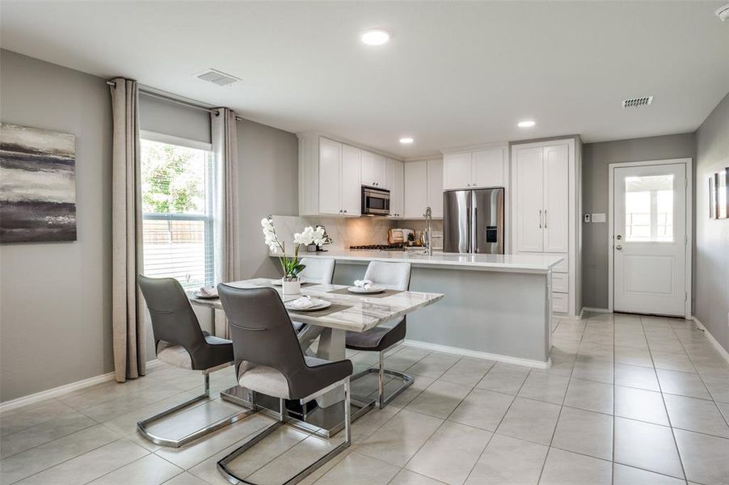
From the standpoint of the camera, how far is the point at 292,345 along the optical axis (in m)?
1.82

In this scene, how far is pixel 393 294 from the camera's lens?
8.86 ft

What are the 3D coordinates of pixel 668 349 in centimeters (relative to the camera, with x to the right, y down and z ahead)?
(295, 104, 390)

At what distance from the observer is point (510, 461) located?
203 centimetres

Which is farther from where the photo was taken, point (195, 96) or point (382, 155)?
point (382, 155)

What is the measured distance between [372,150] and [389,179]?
2.09 ft

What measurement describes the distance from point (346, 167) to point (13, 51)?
135 inches

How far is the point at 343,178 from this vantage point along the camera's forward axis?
17.6 ft

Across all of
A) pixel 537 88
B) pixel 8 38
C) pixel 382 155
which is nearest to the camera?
pixel 8 38

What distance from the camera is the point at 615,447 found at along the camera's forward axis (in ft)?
7.03

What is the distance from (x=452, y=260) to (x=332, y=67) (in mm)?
1921

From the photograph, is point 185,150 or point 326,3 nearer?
point 326,3

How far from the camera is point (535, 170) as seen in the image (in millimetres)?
5363

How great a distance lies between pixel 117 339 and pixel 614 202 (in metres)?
6.08

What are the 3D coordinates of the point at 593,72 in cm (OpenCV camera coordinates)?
(175, -130, 307)

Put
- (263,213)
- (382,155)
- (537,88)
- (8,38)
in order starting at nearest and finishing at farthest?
(8,38), (537,88), (263,213), (382,155)

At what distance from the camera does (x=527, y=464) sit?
78.5 inches

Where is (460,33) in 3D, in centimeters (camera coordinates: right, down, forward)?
(59, -128, 247)

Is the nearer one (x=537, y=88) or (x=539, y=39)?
(x=539, y=39)

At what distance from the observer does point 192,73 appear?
122 inches

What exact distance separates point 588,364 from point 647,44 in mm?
2506

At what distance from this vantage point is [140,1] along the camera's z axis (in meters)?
2.13

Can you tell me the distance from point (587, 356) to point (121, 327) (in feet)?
13.2
